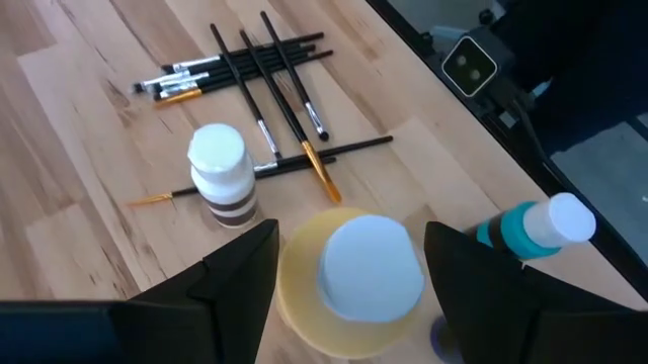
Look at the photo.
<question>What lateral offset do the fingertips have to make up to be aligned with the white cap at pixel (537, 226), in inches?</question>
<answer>right: 4.3 in</answer>
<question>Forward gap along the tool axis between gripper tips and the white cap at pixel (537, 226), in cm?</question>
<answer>6.8 cm</answer>
